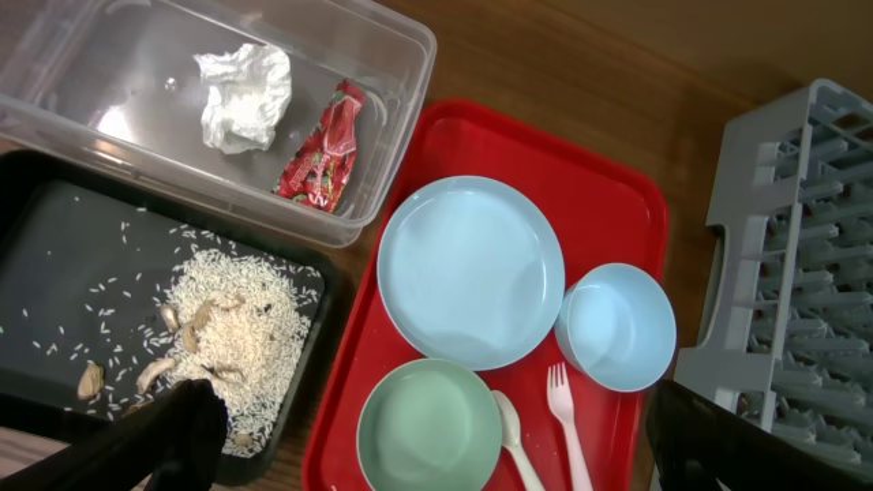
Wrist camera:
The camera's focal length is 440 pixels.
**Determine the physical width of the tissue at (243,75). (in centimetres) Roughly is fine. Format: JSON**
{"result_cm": 7}

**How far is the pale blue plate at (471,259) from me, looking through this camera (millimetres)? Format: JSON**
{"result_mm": 437}

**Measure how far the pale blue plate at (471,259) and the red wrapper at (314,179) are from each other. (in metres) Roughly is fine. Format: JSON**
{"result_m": 0.17}

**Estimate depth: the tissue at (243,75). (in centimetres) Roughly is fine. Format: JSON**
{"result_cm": 37}

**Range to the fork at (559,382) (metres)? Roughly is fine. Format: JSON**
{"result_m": 0.43}

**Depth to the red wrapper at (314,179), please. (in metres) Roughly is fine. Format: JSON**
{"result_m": 0.41}

